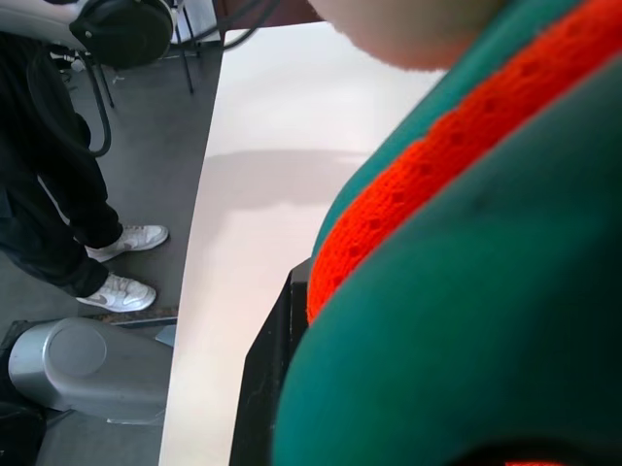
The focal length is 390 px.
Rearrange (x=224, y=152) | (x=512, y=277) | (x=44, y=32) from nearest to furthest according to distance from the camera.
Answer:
(x=512, y=277), (x=44, y=32), (x=224, y=152)

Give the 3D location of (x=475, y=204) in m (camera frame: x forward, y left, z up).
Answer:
(0.055, -0.024, 0.004)

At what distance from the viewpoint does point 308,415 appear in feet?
0.212

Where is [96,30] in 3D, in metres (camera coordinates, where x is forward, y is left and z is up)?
(0.270, 0.149, 0.144)

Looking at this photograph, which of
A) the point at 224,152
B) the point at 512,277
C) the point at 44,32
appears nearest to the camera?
the point at 512,277

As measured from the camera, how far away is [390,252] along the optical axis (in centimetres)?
6.1

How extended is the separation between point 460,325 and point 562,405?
0.76 inches

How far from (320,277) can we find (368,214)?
15mm

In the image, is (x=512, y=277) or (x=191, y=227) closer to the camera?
(x=512, y=277)

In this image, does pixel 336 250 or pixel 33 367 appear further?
pixel 33 367

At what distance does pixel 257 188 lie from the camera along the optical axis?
0.384m

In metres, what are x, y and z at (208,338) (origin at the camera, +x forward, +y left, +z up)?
(0.273, 0.069, -0.075)

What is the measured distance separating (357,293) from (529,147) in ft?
0.109

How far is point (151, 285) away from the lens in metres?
1.304

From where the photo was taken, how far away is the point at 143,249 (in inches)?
55.34

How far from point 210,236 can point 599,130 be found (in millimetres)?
316

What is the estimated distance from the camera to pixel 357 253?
6.7 cm

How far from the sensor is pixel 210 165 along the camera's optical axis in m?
0.409

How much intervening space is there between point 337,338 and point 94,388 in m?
0.375

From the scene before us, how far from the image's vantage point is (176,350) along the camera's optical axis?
10.36 inches

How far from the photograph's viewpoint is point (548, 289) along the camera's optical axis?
5.2cm

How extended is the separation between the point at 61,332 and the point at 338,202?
0.377 meters
